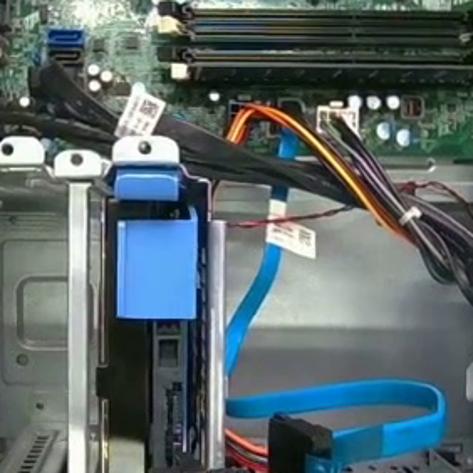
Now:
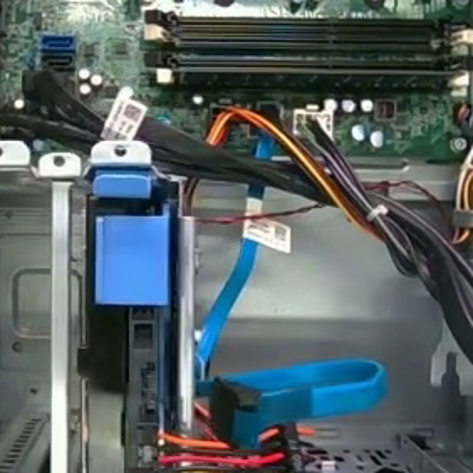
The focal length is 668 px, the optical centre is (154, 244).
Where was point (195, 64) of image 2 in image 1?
[211, 59]
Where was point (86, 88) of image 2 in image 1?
[95, 84]
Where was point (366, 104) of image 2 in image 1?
[392, 101]
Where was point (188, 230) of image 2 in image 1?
[219, 235]
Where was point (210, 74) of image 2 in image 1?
[228, 69]
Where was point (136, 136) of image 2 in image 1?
[155, 134]
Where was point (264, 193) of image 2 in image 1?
[288, 195]
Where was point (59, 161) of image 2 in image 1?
[77, 160]
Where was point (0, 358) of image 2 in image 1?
[4, 371]
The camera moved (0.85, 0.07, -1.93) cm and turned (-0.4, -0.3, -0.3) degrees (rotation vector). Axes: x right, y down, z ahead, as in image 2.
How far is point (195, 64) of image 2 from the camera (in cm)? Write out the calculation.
Same point in image 1: (211, 59)
Lens distortion: small
With the camera's turn undone = (211, 59) rotated by (0.4, 0.3, 0.3) degrees = (216, 54)
Parallax in x = 216 − 195 = 21 px
Pixels from centre = 216 − 154 = 62 px
Depth = (focal length × move right − pixels from centre × move ahead) / parallax = (668 × 0.85 − 62 × (-1.93)) / 21 = (567.8 − (-119.66)) / 21 = 687.46 / 21 = 32.7 cm
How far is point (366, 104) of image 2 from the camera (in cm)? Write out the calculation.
Same point in image 1: (392, 101)
Lens distortion: small
With the camera's turn undone = (392, 101) rotated by (0.4, 0.3, 0.3) degrees = (397, 97)
Parallax in x = 397 − 366 = 31 px
Pixels from centre = 397 − 154 = 243 px
Depth = (focal length × move right − pixels from centre × move ahead) / parallax = (668 × 0.85 − 243 × (-1.93)) / 31 = (567.8 − (-468.99)) / 31 = 1036.79 / 31 = 33.4 cm
